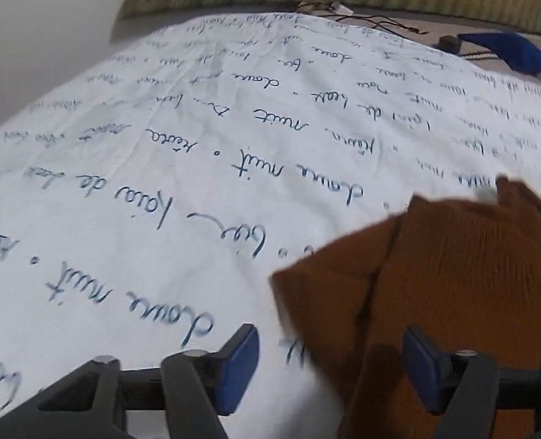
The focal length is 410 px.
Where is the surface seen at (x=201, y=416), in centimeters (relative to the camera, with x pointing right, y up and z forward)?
(-1.4, -3.7, 7.3)

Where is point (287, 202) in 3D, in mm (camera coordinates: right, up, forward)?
(11, 11, 271)

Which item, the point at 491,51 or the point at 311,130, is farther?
the point at 491,51

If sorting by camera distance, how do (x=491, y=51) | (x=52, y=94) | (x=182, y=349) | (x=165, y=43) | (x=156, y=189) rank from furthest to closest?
(x=491, y=51) > (x=165, y=43) > (x=52, y=94) > (x=156, y=189) > (x=182, y=349)

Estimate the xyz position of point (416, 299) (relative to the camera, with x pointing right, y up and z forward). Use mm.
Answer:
(77, -43, 209)

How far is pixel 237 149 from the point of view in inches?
11.88

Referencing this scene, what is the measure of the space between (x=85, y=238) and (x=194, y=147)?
0.11m

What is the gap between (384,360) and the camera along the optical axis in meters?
0.17

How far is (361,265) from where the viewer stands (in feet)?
0.77

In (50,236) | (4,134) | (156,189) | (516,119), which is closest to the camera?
(50,236)

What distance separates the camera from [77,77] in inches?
16.75

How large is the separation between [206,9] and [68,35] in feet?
1.04

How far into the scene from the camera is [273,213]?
0.26 meters

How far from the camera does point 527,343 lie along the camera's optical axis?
7.57 inches

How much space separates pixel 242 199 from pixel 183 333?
102mm

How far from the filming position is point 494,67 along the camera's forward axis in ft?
2.70

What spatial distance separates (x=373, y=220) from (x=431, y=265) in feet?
0.17

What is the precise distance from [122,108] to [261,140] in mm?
130

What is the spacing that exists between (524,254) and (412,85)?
274 millimetres

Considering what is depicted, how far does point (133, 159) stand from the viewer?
0.903 ft

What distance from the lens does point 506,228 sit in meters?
0.26

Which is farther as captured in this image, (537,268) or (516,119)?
(516,119)

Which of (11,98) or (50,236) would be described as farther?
(11,98)
